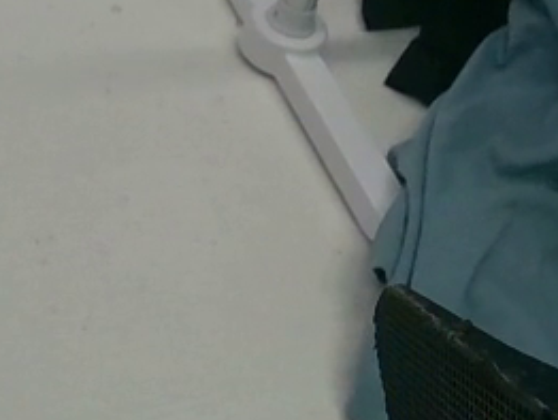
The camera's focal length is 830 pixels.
<question>From where this photo was taken, how far away is pixel (73, 229)?</question>
<answer>Approx. 457 mm</answer>
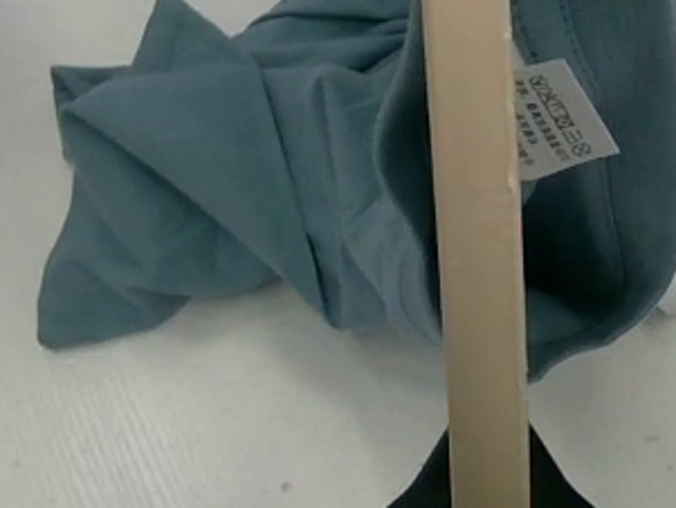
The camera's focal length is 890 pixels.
<question>From where this photo was taken, how far away is the t-shirt near (218, 183)?</question>
<answer>Approx. 363 mm</answer>
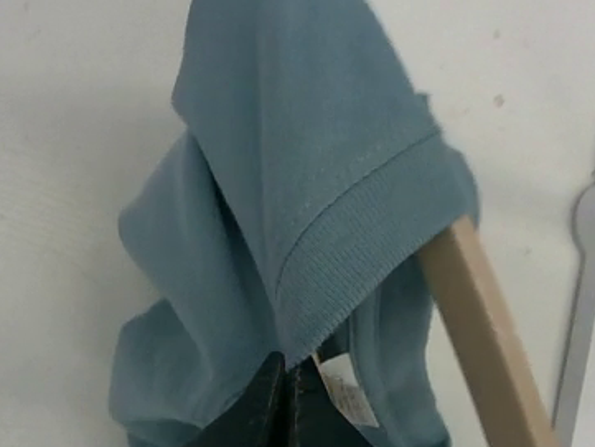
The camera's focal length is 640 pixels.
<question>From where this photo was taken, how far away is pixel (534, 172)?</question>
<answer>Approx. 447 mm</answer>
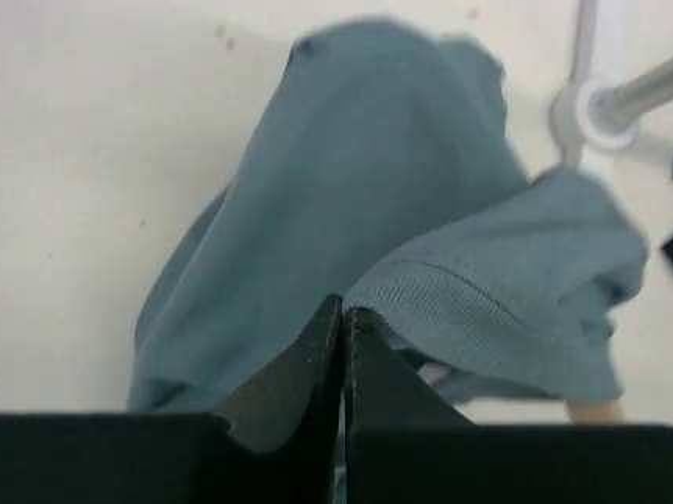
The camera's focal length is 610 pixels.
<question>From where this photo was taken, how far away is the t-shirt near (333, 175)?</question>
<answer>Approx. 191 mm</answer>
